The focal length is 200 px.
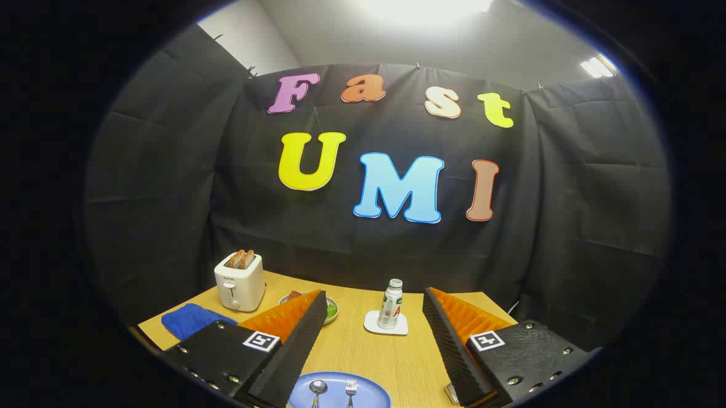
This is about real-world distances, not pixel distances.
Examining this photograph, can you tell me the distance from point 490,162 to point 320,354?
1.03 metres

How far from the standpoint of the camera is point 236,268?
20.61 inches

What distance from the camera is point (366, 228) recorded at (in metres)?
0.83

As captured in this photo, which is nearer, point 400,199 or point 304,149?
point 400,199

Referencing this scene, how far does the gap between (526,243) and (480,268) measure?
0.891ft

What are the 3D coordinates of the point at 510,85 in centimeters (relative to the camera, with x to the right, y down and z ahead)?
(88.8, -88.2, 76.9)

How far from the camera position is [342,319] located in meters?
0.56

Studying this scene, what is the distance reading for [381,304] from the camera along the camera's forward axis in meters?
0.69

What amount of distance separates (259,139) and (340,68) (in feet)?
2.16

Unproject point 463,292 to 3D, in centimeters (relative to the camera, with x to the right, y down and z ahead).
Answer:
(45.8, 46.9, 75.9)

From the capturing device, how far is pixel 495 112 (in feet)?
2.56

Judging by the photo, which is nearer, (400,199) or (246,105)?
(400,199)

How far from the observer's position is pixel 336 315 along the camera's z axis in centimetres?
58.4

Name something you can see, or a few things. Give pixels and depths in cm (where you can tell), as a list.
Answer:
- wooden tabletop (374,353): 38.4 cm
- toaster (239,281): 46.8 cm
- bottle (390,303): 49.4 cm
- blue cloth (189,319)

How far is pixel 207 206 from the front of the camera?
92.5 cm

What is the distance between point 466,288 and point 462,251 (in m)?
0.21

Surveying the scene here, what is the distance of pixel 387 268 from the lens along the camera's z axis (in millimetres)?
815
